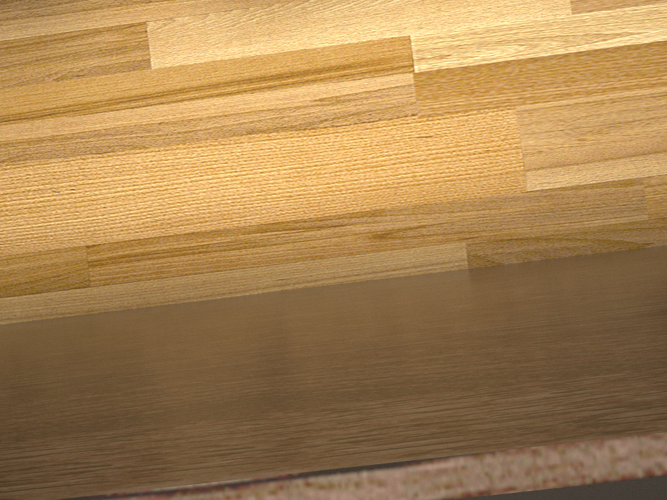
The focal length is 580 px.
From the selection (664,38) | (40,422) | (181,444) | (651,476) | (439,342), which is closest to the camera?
(651,476)

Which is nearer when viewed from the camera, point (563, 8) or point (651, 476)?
point (651, 476)

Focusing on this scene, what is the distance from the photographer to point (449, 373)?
0.41 m

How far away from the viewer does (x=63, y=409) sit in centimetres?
45

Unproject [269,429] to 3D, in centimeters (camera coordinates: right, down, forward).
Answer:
(-4, 12, 34)

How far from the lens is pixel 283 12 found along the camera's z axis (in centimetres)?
126

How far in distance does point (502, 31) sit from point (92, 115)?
91 cm

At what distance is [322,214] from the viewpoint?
1.25 metres

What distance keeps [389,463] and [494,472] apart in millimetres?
49

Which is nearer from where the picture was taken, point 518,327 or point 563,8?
point 518,327

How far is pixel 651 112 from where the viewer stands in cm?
124

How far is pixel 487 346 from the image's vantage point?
483 mm

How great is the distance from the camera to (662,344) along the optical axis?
0.42 metres

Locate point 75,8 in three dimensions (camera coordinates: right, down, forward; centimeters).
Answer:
(-57, -48, 127)

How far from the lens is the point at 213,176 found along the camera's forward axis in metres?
1.26

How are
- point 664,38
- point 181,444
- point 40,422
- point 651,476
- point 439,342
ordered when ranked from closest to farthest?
point 651,476
point 181,444
point 40,422
point 439,342
point 664,38

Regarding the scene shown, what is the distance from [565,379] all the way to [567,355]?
0.07 meters

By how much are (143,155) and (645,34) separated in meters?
1.12

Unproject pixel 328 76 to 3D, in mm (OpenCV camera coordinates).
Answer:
(-11, -326, 1258)

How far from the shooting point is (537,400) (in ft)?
1.09

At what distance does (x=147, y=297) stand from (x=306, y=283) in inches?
13.8

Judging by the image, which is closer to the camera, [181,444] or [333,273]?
[181,444]

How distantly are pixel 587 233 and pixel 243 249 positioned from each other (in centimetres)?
74
